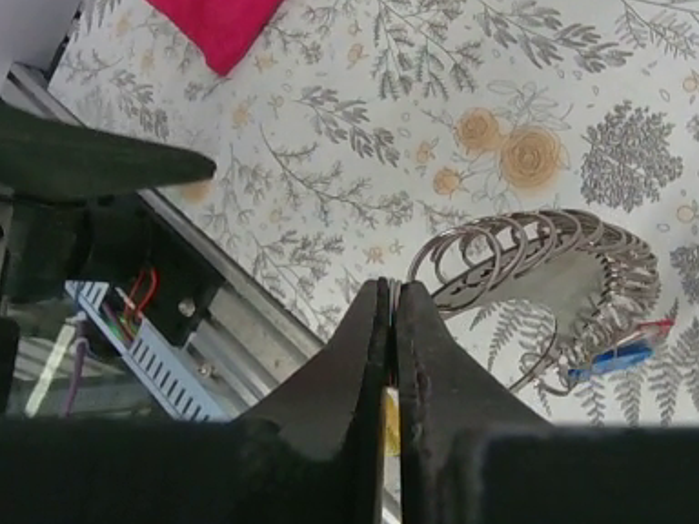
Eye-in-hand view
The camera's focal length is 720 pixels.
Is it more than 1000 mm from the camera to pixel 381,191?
No.
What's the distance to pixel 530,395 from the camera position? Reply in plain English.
About 416 mm.
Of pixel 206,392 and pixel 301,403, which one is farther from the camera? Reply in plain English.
My answer is pixel 206,392.
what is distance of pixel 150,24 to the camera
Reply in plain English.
647 mm or so.
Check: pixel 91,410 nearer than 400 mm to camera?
No.
